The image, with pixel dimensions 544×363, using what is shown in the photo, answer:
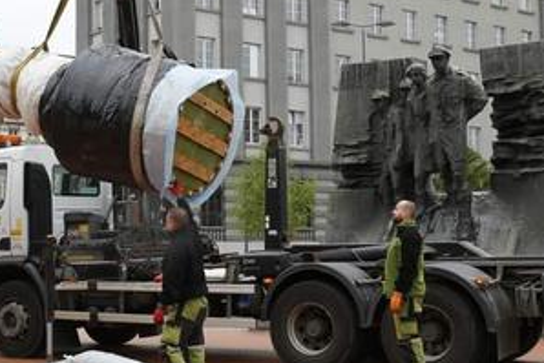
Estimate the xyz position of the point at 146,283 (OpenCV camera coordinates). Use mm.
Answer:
(-1515, 1238, 13466)

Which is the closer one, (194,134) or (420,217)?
(194,134)

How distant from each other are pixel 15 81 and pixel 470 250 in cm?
558

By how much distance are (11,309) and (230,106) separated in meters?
5.60

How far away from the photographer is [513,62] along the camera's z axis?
1561 centimetres

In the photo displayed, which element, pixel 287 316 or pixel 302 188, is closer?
pixel 287 316

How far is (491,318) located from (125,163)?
13.6 ft

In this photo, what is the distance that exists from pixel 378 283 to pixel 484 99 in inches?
158

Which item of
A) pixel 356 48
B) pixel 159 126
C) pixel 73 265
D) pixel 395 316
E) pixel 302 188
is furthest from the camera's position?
pixel 356 48

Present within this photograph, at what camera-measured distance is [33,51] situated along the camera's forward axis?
34.7 ft

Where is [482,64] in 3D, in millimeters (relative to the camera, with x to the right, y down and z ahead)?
(2973, -1657, 16027)

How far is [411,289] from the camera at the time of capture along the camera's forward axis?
430 inches

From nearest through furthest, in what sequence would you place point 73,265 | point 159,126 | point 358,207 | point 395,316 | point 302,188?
point 159,126 → point 395,316 → point 73,265 → point 358,207 → point 302,188

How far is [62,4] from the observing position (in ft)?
33.9

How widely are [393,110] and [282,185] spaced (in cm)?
194

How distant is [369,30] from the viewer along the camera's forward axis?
179 feet

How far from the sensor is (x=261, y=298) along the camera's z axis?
42.3 feet

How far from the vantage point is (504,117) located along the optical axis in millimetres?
15784

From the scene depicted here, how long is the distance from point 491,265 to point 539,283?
532 millimetres

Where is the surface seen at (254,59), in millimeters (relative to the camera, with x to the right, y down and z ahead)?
(-776, -5446, 49595)

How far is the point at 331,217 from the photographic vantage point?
1705 cm

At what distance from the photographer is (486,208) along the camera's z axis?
51.5ft
